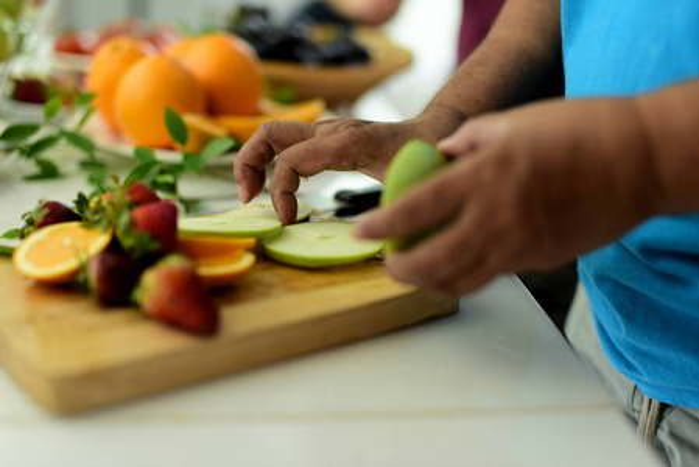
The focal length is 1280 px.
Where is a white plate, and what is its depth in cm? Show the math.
Location: (126, 148)
Opposite edges: (83, 133), (231, 165)
Span in pixels = sqrt((231 - 83)^2 + (165 - 133)^2) = 151 px
True span ≈ 13.2 cm
Distance from the camera = focal length * true span / span in pixels = 1280 * 13.2 / 151 = 111.9 cm
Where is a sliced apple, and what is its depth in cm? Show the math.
Location: (319, 245)
Opposite edges: (262, 243), (382, 246)
Span in pixels = sqrt((382 - 262)^2 + (246 - 243)^2) = 120 px
True span ≈ 7.8 cm
Distance from the camera = focal length * true span / span in pixels = 1280 * 7.8 / 120 = 83.2 cm
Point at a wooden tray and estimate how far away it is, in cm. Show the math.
Location: (341, 75)
Opposite edges: (270, 87), (411, 55)
Span in pixels = sqrt((411 - 270)^2 + (87 - 55)^2) = 145 px
True span ≈ 15.8 cm
Distance from the camera = focal length * true span / span in pixels = 1280 * 15.8 / 145 = 139.5 cm
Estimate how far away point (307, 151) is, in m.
0.870
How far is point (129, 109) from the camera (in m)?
1.072
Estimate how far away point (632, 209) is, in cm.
66.4
